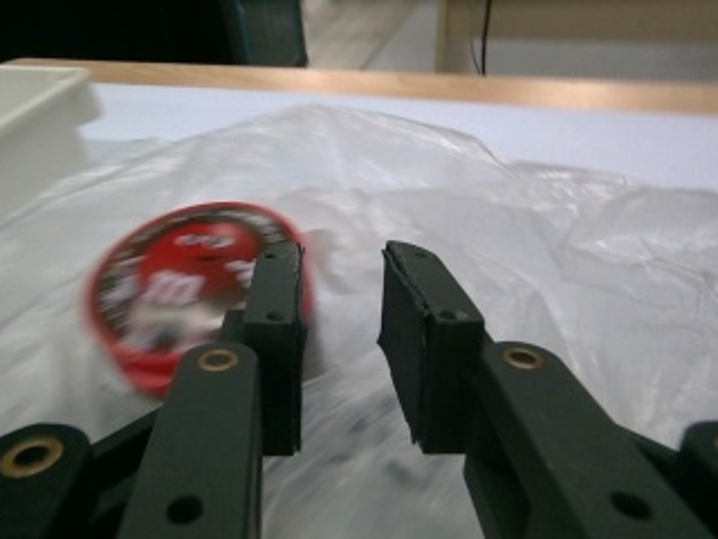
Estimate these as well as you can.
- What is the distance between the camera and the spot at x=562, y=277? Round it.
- about 22 centimeters
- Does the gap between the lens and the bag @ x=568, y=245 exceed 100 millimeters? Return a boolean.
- true
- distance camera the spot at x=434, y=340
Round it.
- about 8 centimeters
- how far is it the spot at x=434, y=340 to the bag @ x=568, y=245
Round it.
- about 18 centimeters
